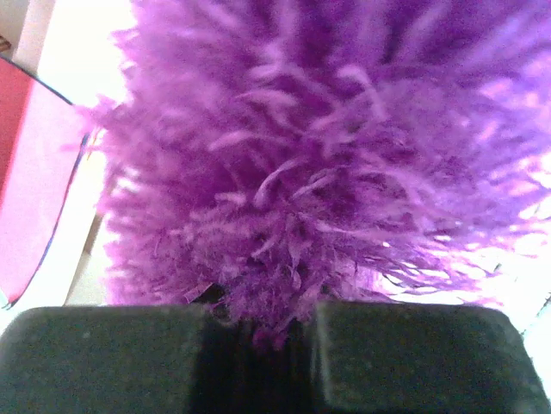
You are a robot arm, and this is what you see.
> Tell me the distance from the viewpoint to point (40, 200). I need it in cm. Just the number.
31.9
> Tell me the distance from the viewpoint to point (532, 368). I need it in cm. Just the number.
3.1
> Tell me the distance from the viewpoint to point (52, 93). I need it in cm. Just the number.
30.5
> Tell me the distance from the viewpoint to point (408, 147). I need it in cm. Just the number.
8.6
> Tell me the distance from the viewpoint to point (283, 182). I need it in cm. Just the number.
8.9
